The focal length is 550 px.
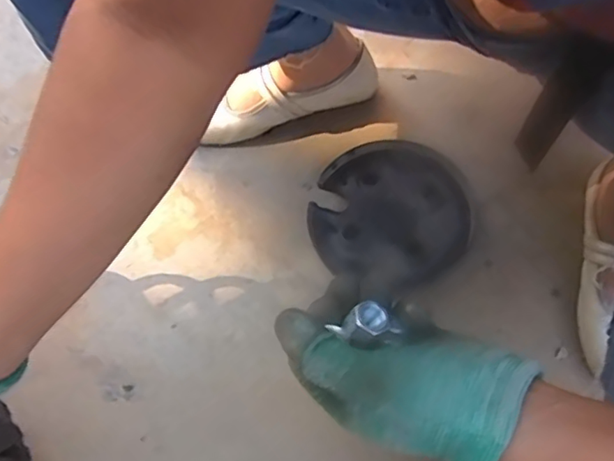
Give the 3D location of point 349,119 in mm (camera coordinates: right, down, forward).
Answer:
(55, -137, 693)

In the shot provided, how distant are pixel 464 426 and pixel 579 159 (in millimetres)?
469

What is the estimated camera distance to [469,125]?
648 millimetres

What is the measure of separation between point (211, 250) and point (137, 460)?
0.235 metres

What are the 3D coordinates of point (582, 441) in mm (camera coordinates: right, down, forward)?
(122, 93, 232)

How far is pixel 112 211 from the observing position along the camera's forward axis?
326mm

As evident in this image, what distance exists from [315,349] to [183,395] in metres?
0.366

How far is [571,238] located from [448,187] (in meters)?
0.145

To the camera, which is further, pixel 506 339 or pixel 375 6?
pixel 506 339

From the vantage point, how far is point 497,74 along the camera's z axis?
67.1 centimetres

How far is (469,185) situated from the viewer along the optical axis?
62.0cm

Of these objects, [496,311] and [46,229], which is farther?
[496,311]

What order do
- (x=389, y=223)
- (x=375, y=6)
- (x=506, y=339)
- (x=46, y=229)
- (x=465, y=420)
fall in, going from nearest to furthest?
(x=465, y=420) < (x=46, y=229) < (x=375, y=6) < (x=506, y=339) < (x=389, y=223)

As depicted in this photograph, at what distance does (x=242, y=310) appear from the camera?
0.610 m

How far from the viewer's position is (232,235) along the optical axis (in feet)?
2.155

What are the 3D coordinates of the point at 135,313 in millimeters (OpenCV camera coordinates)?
(-192, 95, 632)

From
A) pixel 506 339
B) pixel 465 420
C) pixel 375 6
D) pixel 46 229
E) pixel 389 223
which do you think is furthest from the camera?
pixel 389 223

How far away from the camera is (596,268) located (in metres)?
0.522

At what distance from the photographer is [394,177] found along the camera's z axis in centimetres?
62.7

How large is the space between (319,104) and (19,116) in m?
0.397

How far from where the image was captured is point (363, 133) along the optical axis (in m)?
0.684

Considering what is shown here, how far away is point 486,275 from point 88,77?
1.449 feet
